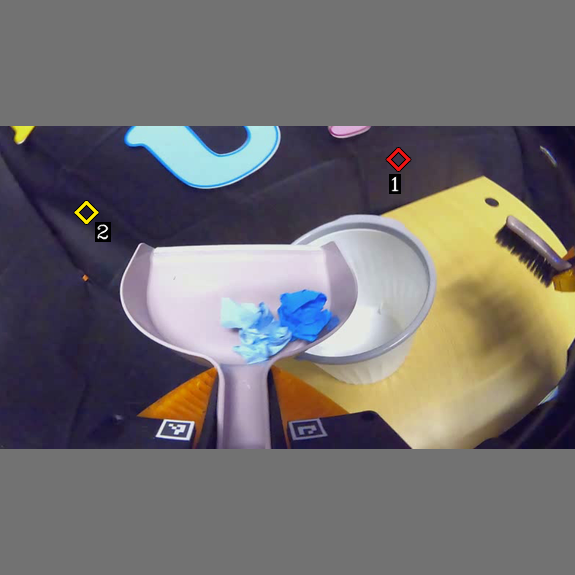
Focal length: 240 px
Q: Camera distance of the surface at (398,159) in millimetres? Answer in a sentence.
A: The camera is separated from the surface at (398,159) by 396 mm.
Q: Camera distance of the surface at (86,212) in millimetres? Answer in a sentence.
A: From the viewpoint of this photo, the surface at (86,212) is 372 mm away.
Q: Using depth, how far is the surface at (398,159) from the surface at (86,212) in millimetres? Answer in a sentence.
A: The surface at (398,159) and the surface at (86,212) sit about 730 mm from each other.
